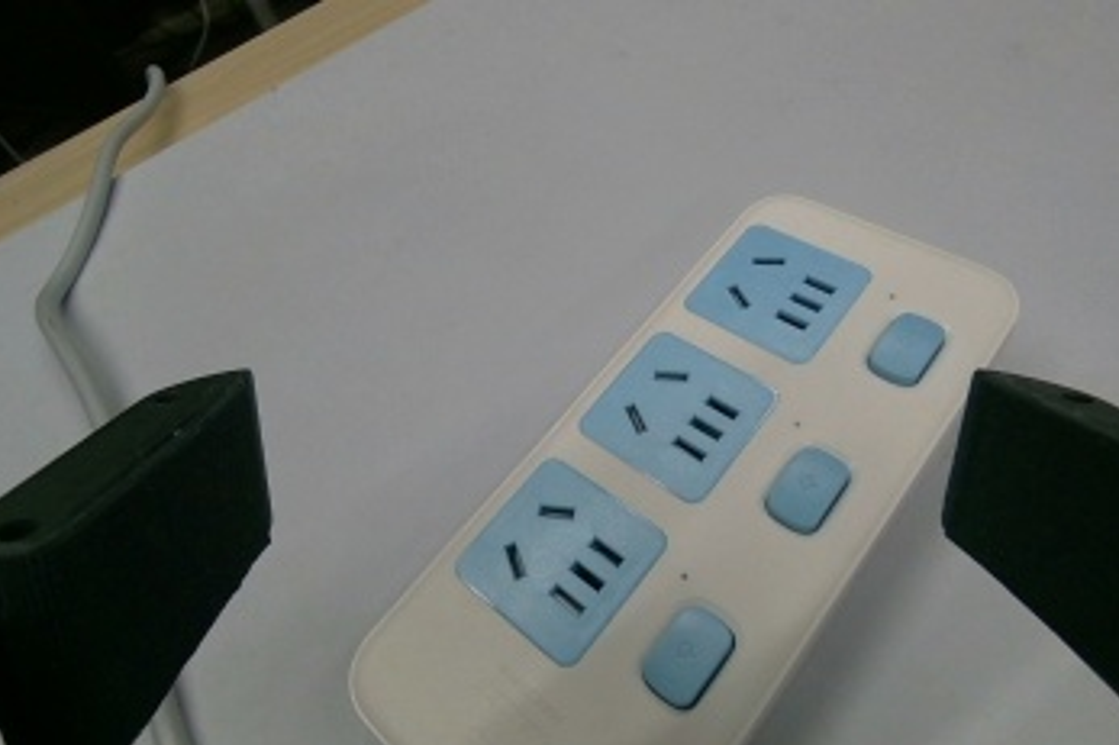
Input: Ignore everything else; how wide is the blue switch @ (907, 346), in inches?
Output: 0.4 in.
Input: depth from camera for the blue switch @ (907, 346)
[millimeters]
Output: 155 mm.
